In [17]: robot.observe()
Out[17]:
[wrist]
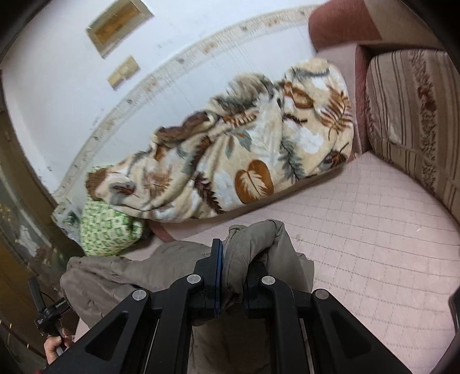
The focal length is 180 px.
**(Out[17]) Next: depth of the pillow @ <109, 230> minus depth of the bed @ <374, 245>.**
approximately 30.8 cm

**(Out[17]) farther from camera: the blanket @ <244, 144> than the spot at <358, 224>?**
yes

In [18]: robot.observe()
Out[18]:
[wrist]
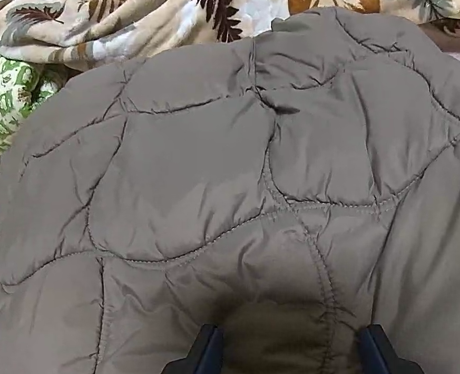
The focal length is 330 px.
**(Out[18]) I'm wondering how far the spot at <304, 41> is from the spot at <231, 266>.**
approximately 15.6 cm

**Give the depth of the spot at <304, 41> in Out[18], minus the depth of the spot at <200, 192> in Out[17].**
-31.4 cm

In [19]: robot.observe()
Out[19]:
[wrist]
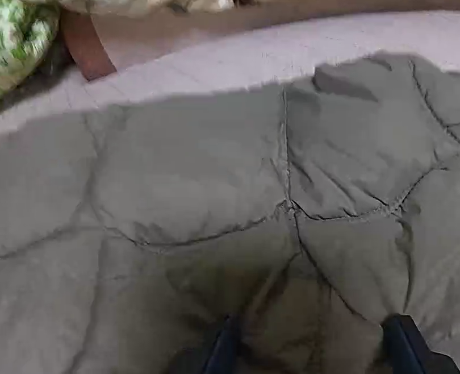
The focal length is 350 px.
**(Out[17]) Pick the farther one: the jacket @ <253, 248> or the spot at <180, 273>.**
the spot at <180, 273>

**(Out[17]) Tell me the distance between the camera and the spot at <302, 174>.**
approximately 41.8 cm

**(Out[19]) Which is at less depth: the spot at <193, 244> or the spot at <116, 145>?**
the spot at <193, 244>

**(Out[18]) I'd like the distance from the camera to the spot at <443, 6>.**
approximately 27.4 cm

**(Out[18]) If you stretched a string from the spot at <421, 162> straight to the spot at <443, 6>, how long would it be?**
approximately 30.1 cm

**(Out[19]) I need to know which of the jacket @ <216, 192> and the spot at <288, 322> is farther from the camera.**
the jacket @ <216, 192>

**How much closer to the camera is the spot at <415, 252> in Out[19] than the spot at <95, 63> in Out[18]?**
30.0 cm

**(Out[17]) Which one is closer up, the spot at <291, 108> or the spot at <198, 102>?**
the spot at <291, 108>

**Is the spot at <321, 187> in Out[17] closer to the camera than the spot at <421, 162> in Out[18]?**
no

